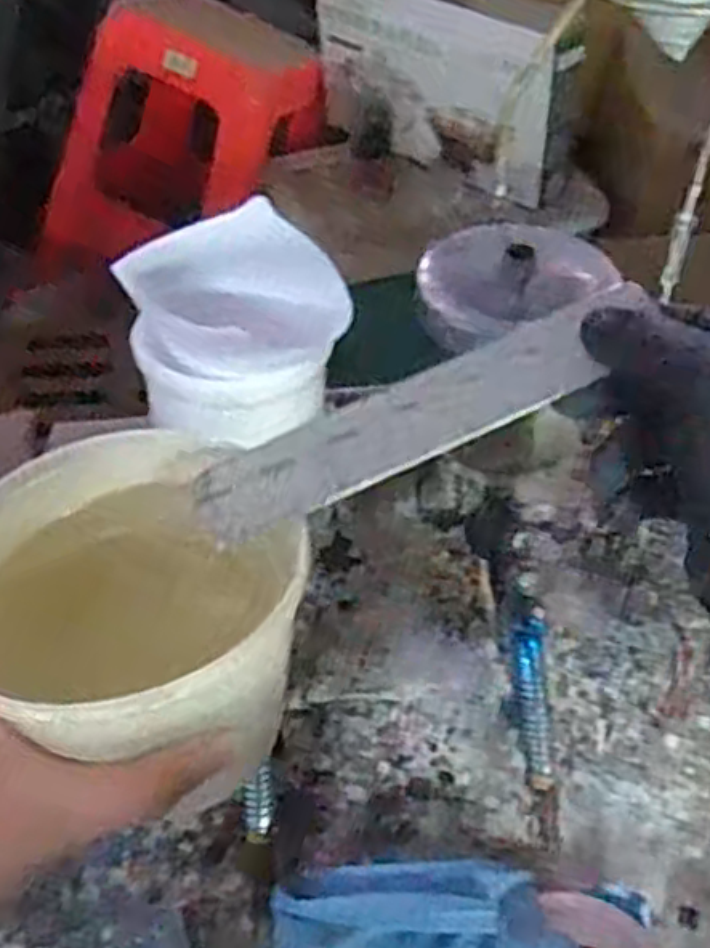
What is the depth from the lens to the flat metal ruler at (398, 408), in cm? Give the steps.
Edge pixels: (196, 502), (647, 300)
Actual size across the view ≈ 17.7 cm
Size in the image = √((647 − 196)² + (502 − 300)²) = 494 px
Focal length ≈ 990 px
Distance = focal length × actual size ÷ size in the image = 990 × 17.7 ÷ 494 = 35.5 cm
